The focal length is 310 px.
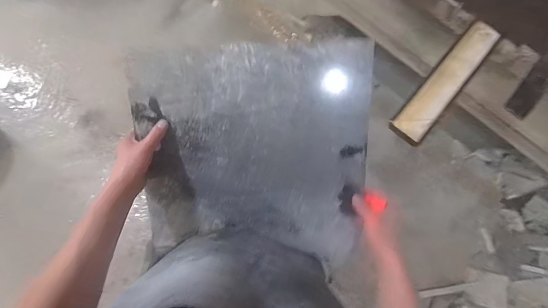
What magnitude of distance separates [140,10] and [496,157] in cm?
202.2

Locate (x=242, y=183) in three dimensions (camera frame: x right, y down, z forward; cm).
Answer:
(-5.9, 5.6, 58.2)

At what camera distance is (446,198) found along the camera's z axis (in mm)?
1421

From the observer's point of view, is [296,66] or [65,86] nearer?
[296,66]

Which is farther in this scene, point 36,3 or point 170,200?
point 36,3

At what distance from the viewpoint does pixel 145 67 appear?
520 mm

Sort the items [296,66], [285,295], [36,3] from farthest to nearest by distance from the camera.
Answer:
[36,3] > [296,66] > [285,295]

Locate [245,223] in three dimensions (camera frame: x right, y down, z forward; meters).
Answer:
(-0.055, 0.134, 0.601)

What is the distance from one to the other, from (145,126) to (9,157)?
4.680 feet

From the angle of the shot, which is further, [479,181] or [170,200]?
[479,181]

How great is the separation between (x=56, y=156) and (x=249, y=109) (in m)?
1.443

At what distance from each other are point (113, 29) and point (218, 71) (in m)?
1.455

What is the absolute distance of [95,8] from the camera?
69.59 inches

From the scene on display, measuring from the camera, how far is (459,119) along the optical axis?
1499 millimetres

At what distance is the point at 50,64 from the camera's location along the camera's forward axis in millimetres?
1620

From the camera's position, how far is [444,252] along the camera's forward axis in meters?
1.400

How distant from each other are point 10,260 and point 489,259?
2.303m

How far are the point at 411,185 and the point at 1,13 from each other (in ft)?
7.669

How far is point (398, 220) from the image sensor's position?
1.552m

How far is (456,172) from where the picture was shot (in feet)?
5.101

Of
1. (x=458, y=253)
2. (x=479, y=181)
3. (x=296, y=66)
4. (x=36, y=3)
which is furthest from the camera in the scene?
(x=36, y=3)

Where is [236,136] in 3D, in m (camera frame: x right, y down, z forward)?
(-0.067, -0.031, 0.558)

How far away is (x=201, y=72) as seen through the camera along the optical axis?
0.522 m
